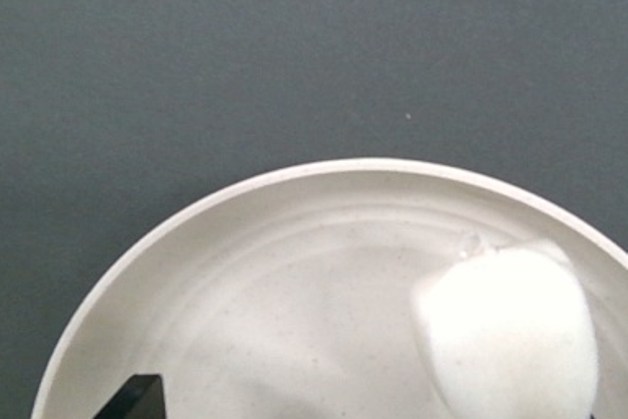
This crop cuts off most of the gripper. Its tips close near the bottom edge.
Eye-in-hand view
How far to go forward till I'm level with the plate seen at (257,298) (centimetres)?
2.8

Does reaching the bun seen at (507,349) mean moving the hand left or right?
right

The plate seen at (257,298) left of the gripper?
yes

